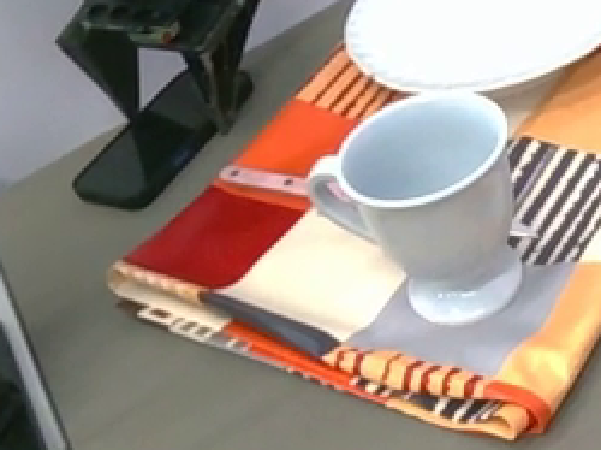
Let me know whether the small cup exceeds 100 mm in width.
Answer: No.
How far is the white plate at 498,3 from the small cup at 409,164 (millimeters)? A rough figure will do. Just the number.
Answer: 242
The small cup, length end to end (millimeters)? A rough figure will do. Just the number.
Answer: 114
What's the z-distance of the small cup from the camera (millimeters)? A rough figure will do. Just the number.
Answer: 490
